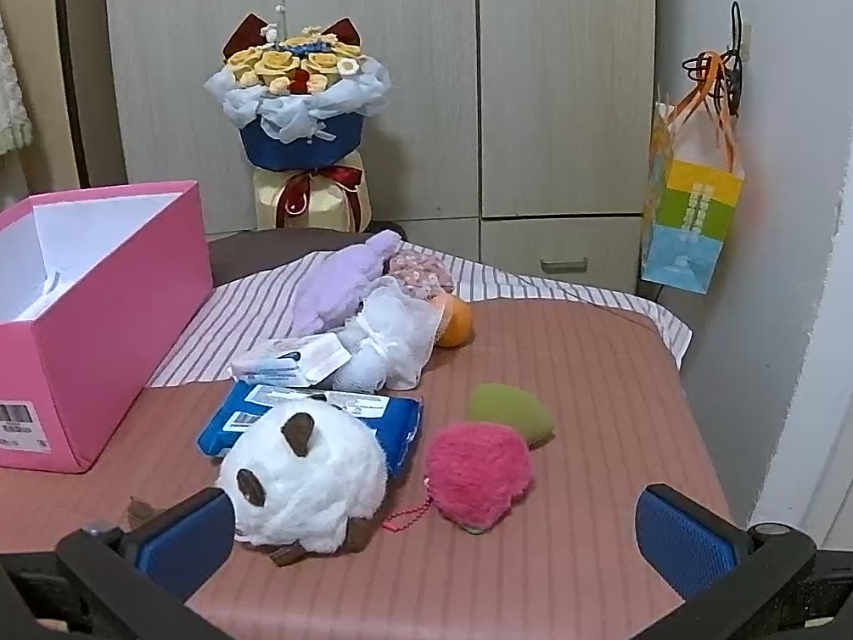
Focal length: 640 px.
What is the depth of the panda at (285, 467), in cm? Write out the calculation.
True span ~ 6.7 cm
Endpoints: (247, 429), (347, 527)
Span in the image = sqrt((347 - 247)**2 + (527 - 429)**2) = 140 px
Distance = focal length * true span / span in the image = 640 * 6.7 / 140 = 30.6 cm
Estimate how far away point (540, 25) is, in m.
1.053
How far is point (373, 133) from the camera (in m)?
1.141
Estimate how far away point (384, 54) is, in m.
1.068
